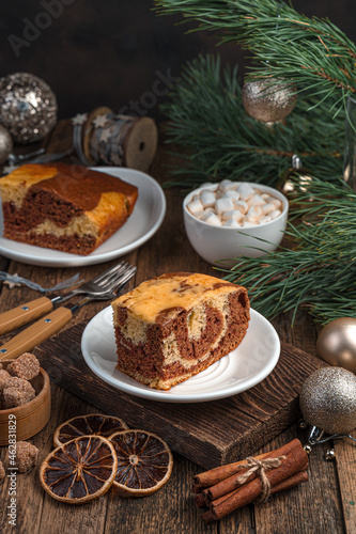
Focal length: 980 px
Guess how far the cinnamon stick at (274, 490) is from the lens. Tell me briefly.
Answer:
About 680mm from the camera.
Guess how far the bundle of cinnamon sticks is from the lens. Tell me briefly.
Answer:
About 671mm.
At what distance from the camera does the white ceramic plate at (197, 386) appear? Tell me briefly.
Answer:
747mm.
